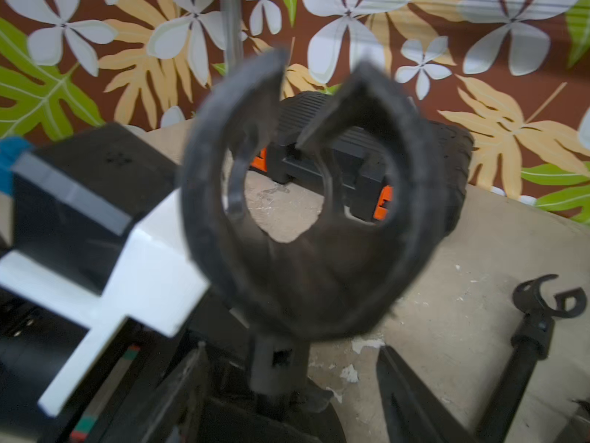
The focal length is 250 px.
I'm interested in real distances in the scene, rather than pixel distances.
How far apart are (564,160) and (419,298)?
378 mm

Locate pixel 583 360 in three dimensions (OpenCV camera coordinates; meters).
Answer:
(0.273, 0.123, 0.241)

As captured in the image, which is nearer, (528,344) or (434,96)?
(528,344)

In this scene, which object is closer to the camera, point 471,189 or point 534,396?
point 534,396

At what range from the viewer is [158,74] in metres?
0.563

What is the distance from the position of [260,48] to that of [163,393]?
0.752 m

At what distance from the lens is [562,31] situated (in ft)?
1.182

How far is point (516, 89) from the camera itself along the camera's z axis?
41.3 cm

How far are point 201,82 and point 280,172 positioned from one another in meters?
0.440

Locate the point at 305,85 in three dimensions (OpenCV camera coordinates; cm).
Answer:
(2.5, -31.9, 62.6)

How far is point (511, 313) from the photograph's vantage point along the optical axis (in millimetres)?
273

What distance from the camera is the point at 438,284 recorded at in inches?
11.61

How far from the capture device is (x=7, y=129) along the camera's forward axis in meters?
0.404

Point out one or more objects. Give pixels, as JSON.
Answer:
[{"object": "mic clip", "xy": [319, 292]}]

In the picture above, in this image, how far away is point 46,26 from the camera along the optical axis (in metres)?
0.395

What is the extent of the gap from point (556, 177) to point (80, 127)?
88.2 cm

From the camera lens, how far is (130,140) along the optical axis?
66 millimetres

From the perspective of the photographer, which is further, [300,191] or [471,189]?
[471,189]
